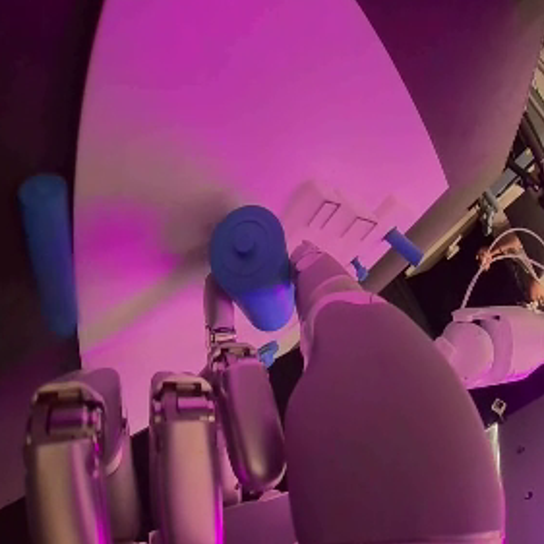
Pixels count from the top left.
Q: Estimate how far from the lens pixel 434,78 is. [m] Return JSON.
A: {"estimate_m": 0.129}
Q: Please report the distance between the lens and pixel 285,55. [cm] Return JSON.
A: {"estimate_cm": 8.0}
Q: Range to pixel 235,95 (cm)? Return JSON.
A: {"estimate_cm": 8.2}
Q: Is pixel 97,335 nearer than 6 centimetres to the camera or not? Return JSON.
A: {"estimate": false}
